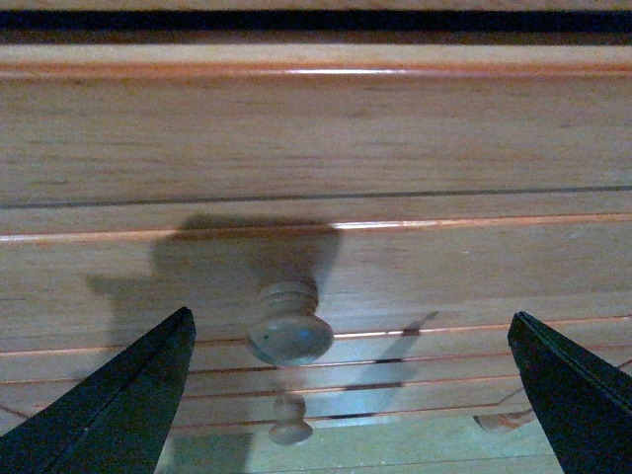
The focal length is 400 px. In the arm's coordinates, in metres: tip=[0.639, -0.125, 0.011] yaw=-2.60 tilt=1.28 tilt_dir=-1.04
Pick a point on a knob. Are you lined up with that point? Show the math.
Knob: pixel (290, 327)
Where the gripper would land if lowered straight down: (348, 332)
Offset right in the image ≈ -0.015 m
Offset up in the image ≈ -0.002 m
Image right, in the arm's axes = (cos(yaw), sin(yaw)) = (cos(-2.60), sin(-2.60)) = (-0.857, -0.516)
Image up, in the arm's axes = (-sin(yaw), cos(yaw)) = (0.516, -0.857)
Move = offset right × image right + offset up × image up = -0.015 × (-0.857, -0.516) + (-0.002) × (0.516, -0.857) = (0.012, 0.009) m
Goal = tip + move = (0.639, -0.125) + (0.012, 0.009) = (0.651, -0.116) m
Distance to move = √(0.012² + 0.009²) = 0.015 m
Lined up (within 0.02 m)? 0.015 < 0.02, so yes
